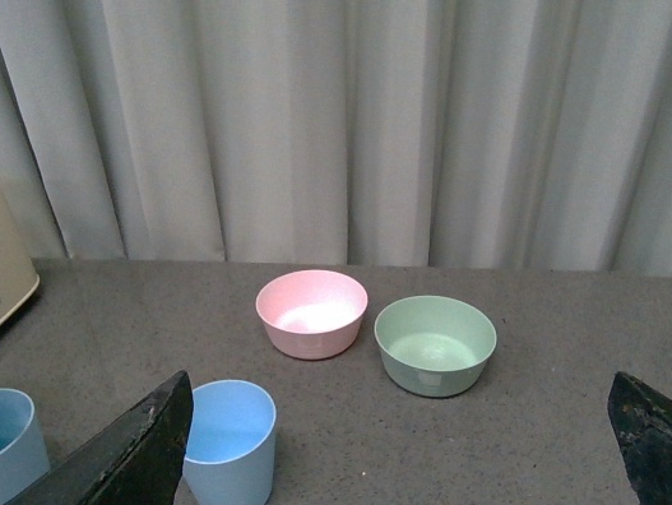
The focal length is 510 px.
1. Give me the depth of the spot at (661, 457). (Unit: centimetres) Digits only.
8.2
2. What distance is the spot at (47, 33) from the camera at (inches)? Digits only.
22.2
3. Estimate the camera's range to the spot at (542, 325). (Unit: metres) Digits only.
0.575
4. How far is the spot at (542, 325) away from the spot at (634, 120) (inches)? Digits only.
10.5
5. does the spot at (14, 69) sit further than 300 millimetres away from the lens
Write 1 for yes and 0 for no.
1
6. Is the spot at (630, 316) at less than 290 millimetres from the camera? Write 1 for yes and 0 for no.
0
